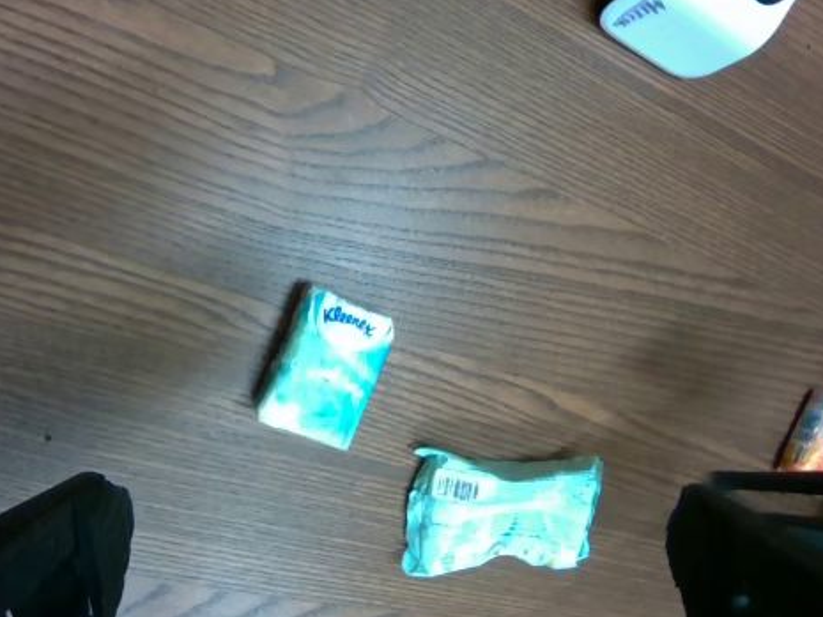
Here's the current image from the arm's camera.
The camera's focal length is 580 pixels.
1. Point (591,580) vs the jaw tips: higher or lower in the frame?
Lower
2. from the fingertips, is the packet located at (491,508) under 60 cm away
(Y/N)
Y
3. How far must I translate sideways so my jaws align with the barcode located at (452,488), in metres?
0.035 m right
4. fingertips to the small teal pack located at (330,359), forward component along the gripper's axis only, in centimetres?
Approximately 18.3 cm
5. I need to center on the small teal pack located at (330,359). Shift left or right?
Left
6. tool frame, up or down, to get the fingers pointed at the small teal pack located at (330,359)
Down
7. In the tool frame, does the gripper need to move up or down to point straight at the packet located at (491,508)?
Down
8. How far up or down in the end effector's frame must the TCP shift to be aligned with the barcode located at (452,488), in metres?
0.168 m down
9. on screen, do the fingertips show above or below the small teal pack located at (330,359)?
Below
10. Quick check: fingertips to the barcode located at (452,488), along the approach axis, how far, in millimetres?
Approximately 179 mm
